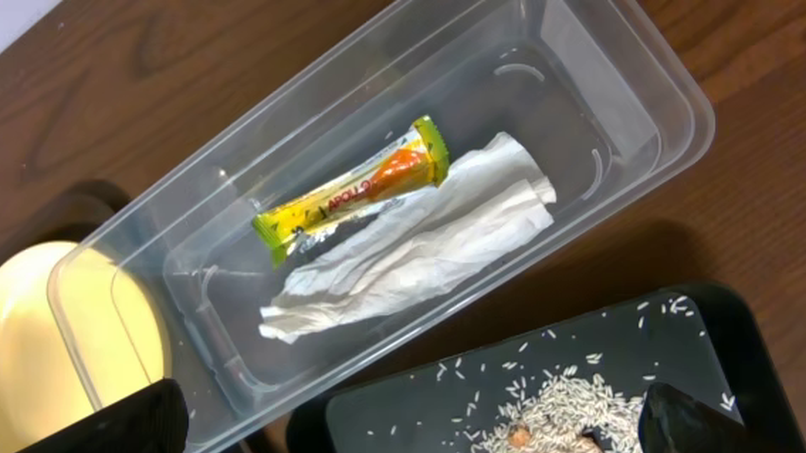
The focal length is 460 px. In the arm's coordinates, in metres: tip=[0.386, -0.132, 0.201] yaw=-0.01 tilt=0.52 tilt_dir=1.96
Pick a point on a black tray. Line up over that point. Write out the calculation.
Black tray: at (697, 348)
Going straight down, the gripper lands at: (479, 321)
Error right in the image ≈ 0.128 m
Error up in the image ≈ -0.012 m
Image right, in the arm's axes = (cos(yaw), sin(yaw)) = (cos(-0.01), sin(-0.01)) = (1.000, -0.010)
Image up, in the arm's axes = (-sin(yaw), cos(yaw)) = (0.010, 1.000)
Move = error right * image right + error up * image up = 0.128 * (1.000, -0.010) + (-0.012) * (0.010, 1.000) = (0.128, -0.013) m
Goal = tip + move = (0.386, -0.132) + (0.128, -0.013) = (0.514, -0.145) m
Length of the move = sqrt(0.128^2 + (-0.013)^2) = 0.129 m
Lined up already (within 0.02 m)? 0.129 >= 0.02, so no
